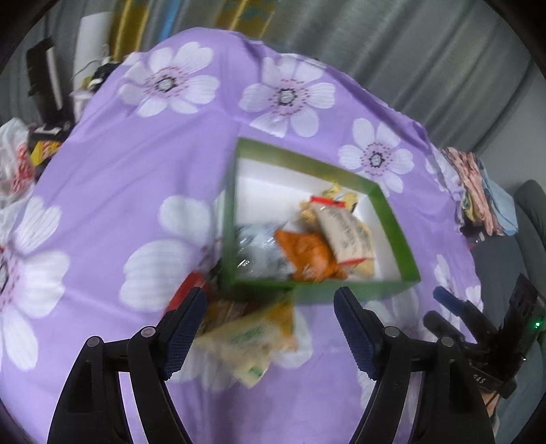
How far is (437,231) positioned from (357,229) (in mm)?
538

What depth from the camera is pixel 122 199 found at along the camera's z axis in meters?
0.206

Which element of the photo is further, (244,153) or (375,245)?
(375,245)

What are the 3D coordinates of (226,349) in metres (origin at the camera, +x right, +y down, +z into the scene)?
(-0.038, 0.098, 0.155)

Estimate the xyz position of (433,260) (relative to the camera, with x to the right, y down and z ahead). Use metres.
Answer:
(0.416, 0.070, 0.419)

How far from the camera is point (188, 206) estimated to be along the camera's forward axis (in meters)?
0.243

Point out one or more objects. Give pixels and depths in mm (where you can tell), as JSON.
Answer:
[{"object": "yellowish packet", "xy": [249, 338], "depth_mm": 150}, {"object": "clear bag", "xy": [256, 246]}]

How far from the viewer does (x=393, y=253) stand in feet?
0.984

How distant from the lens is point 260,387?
0.536 feet

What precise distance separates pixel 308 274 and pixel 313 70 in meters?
0.465

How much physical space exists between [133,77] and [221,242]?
1.365 ft

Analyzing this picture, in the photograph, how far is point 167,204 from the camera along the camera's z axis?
23.0 centimetres

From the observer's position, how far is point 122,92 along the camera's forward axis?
25.5 cm

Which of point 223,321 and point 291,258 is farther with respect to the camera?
point 291,258

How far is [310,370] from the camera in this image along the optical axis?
19.0 cm

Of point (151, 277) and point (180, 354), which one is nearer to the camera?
point (180, 354)

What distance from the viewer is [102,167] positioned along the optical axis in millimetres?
212

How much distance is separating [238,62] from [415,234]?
0.593m
